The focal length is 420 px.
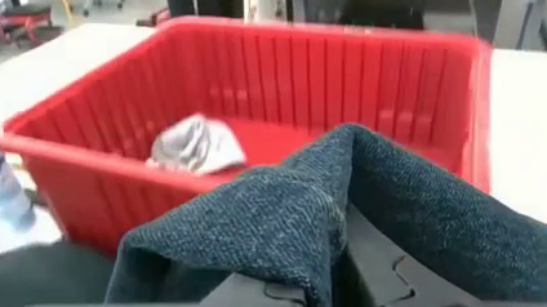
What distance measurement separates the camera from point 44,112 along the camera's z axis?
55.0 cm

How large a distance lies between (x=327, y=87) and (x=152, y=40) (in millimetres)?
314

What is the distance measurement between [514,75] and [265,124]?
64.3 centimetres

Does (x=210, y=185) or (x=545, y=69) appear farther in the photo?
(x=545, y=69)

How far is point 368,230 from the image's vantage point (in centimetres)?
8.6

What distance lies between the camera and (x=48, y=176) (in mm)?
516

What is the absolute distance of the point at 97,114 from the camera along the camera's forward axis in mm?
632

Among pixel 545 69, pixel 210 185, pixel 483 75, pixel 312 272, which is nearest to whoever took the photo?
pixel 312 272

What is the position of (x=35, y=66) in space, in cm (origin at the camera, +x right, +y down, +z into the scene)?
(-68.5, -25.1, 119.1)

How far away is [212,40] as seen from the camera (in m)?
0.80

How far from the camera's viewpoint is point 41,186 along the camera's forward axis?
1.783ft

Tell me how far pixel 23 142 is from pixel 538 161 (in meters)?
0.80

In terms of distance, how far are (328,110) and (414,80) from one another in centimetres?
16.5

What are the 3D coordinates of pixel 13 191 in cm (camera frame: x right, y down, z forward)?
(-40.5, 5.9, 64.5)

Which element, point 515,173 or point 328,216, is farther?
point 515,173

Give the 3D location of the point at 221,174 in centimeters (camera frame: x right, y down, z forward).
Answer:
(-9.1, 3.7, 72.7)

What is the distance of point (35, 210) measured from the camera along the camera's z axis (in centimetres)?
70.7

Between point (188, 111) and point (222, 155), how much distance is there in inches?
5.82

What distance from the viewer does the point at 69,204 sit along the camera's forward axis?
0.54 m

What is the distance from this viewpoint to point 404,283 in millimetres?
64

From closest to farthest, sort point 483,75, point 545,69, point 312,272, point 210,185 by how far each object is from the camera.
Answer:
point 312,272 → point 210,185 → point 483,75 → point 545,69

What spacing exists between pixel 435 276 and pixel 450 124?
666mm

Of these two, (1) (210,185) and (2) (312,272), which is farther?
(1) (210,185)
